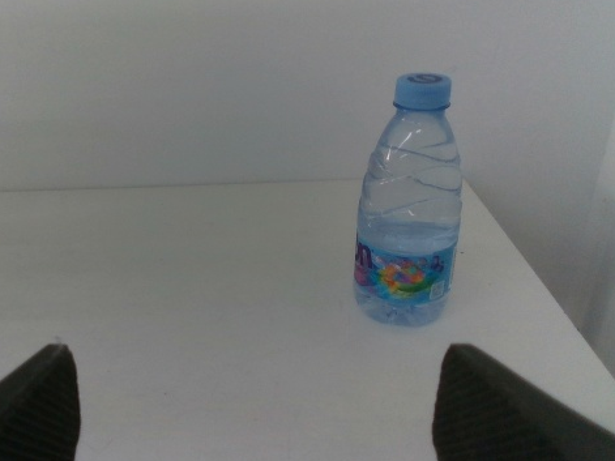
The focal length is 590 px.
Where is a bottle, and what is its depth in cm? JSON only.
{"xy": [410, 199], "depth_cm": 36.1}
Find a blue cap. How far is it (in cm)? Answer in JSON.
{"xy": [425, 88], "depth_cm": 33.0}
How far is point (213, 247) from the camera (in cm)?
52.6
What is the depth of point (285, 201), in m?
0.61
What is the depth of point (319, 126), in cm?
61.7
